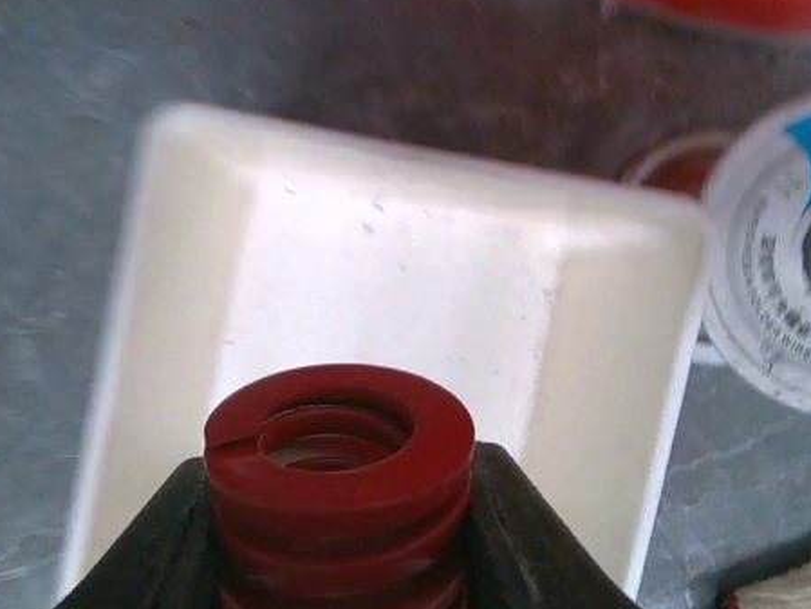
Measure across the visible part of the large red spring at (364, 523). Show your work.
Physical span ≈ 2.4 cm
Opposite edges: (217, 523), (459, 523)
Apparent span = 459 − 217 = 242 px
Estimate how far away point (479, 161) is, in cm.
20.3
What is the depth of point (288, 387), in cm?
8.6
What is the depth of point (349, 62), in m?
0.208
